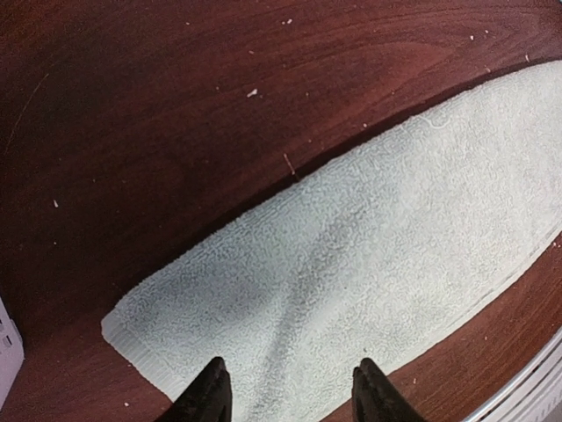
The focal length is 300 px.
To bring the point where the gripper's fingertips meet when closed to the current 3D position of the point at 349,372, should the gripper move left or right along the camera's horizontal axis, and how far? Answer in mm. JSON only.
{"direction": "right", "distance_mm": 34}

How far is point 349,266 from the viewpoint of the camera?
0.147 m

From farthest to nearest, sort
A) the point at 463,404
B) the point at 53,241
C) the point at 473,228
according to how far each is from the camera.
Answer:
the point at 463,404 → the point at 473,228 → the point at 53,241

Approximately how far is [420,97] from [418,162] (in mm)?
41

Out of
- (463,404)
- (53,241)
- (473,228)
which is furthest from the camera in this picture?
(463,404)

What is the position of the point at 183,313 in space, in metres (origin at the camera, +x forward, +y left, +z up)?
(0.139, 0.054, -0.048)

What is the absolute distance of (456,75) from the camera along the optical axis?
153 mm

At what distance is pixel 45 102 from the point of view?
0.120 metres

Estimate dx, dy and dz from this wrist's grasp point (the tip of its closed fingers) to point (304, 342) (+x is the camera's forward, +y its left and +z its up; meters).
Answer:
(0.053, -0.007, -0.011)

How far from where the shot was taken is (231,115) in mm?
137

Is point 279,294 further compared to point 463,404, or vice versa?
point 463,404

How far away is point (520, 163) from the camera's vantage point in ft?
0.527

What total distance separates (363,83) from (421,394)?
204 millimetres

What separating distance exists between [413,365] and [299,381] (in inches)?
3.03

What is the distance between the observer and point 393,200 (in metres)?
0.146

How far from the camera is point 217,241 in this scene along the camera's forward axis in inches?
5.53

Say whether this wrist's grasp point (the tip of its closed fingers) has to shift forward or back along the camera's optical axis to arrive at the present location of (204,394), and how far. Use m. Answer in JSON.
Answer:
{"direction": "back", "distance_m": 0.025}

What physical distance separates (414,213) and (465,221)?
0.039 m

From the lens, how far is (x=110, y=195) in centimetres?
13.2

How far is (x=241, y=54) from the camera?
0.135 m

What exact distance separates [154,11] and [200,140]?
0.275ft

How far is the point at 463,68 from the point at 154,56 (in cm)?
18.7

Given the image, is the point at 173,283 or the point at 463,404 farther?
the point at 463,404

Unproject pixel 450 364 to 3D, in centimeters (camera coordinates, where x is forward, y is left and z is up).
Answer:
(17.0, -11.5, -10.2)

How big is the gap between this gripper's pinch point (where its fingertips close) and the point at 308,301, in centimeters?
5.4

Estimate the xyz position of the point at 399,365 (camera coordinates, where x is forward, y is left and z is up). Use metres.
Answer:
(0.159, -0.068, -0.090)
